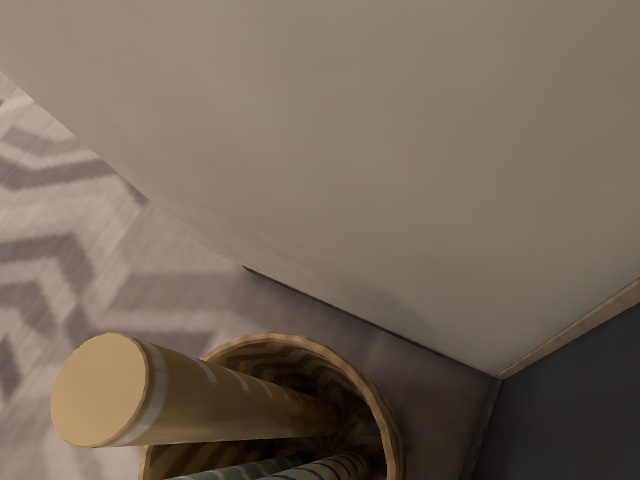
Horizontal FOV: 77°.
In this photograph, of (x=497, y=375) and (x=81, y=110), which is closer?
(x=81, y=110)

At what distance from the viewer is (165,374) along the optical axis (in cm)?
20.1

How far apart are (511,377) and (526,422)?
16.9cm

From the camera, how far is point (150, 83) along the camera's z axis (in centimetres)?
26.7

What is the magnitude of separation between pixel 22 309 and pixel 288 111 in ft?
3.305

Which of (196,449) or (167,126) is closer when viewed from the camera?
(167,126)

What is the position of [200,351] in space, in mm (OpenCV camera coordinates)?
(-237, 221, 792)

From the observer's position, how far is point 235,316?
80.8cm

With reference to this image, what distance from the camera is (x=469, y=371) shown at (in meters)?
0.674

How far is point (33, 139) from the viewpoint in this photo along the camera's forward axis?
1188 millimetres

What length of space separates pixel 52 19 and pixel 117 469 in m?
0.762

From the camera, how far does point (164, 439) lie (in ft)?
0.714

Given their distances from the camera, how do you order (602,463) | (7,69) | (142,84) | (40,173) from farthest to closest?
(40,173) > (7,69) > (142,84) > (602,463)

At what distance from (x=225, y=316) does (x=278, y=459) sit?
35.0 centimetres

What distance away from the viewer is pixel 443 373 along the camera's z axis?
2.236 feet

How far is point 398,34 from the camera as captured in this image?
143 mm

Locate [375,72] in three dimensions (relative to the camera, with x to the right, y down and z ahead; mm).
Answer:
(23, -69, 164)

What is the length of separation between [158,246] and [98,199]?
252 mm

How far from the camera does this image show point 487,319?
1.219 feet

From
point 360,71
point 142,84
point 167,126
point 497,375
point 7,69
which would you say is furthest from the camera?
point 497,375

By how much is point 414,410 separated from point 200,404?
0.527 meters

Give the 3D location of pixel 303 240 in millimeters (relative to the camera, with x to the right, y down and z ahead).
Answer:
(-17, 1, 423)

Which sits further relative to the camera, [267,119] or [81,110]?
[81,110]
